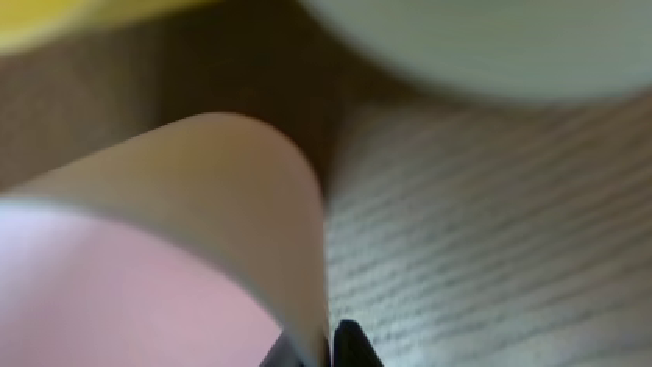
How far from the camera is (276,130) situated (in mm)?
154

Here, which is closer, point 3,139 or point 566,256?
point 566,256

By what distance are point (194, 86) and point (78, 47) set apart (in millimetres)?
40

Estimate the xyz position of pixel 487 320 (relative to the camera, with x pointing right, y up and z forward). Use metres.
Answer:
(0.051, -0.043, 0.161)

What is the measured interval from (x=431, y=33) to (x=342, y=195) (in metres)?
0.05

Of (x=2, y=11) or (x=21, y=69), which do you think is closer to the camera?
(x=2, y=11)

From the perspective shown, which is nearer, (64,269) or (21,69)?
(64,269)

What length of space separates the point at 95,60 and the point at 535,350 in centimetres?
16.6

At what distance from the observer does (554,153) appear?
142 mm

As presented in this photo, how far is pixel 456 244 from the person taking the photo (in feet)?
0.51

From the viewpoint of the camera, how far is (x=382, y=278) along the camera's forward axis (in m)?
0.16

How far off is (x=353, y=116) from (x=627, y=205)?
82 millimetres

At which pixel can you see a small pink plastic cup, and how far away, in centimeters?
(103, 305), 13.6 centimeters

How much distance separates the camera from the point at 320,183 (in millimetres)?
157

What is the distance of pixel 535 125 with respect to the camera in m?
0.14

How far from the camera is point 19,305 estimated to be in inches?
4.61

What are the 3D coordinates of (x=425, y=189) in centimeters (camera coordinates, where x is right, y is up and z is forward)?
(2.9, -0.2, 15.2)

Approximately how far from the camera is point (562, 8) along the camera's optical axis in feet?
0.43
